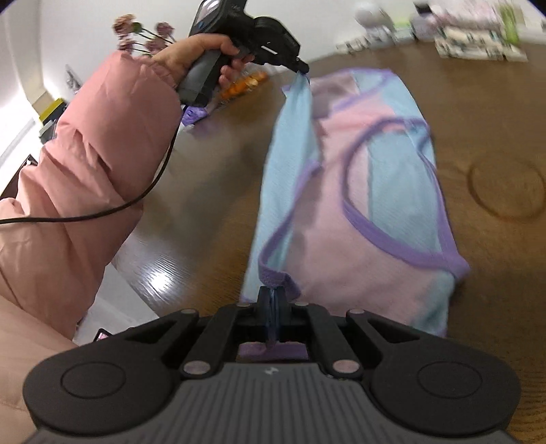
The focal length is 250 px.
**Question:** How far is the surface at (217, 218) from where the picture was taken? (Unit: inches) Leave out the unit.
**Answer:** 13.4

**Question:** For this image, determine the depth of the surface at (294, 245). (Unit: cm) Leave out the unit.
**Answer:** 21.7

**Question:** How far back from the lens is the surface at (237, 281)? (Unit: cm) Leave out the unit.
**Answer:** 24.2

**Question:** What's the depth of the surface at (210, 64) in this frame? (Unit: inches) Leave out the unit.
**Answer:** 9.5

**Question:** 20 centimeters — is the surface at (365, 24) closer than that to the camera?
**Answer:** Nope

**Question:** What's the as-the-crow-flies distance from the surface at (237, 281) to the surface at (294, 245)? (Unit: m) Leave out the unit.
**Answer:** 0.069

